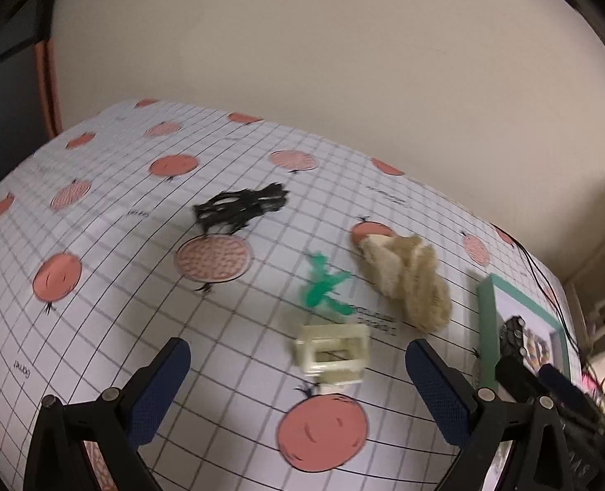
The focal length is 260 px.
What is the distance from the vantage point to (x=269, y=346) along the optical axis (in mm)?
186

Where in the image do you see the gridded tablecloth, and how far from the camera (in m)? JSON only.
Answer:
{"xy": [103, 314], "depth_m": 0.164}

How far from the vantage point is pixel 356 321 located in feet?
0.713

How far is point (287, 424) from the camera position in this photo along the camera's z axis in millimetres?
148

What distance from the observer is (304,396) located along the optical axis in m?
0.165

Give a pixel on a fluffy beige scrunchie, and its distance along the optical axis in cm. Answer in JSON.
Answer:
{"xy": [405, 275], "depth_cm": 21.6}

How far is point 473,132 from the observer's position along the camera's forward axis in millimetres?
366

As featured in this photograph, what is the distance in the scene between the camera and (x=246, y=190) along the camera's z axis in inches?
10.31

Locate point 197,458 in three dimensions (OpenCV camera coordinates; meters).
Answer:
(-0.071, 0.142, 0.116)

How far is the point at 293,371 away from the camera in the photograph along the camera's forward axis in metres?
0.176

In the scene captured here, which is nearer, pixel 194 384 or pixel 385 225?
pixel 194 384

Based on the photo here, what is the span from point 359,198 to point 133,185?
30.8cm

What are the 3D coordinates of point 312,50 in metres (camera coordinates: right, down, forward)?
(0.021, -0.371, 0.378)

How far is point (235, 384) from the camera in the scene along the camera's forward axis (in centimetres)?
16.0

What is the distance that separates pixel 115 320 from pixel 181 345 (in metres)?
0.134

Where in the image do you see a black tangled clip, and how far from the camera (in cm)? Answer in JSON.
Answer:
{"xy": [240, 209], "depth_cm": 25.0}

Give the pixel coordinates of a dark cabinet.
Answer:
[3,120]

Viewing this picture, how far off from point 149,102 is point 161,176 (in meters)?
0.376

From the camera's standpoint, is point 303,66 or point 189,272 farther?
point 303,66

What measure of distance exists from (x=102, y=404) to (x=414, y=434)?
0.218m

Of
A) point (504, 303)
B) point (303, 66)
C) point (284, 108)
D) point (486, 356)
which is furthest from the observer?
point (284, 108)
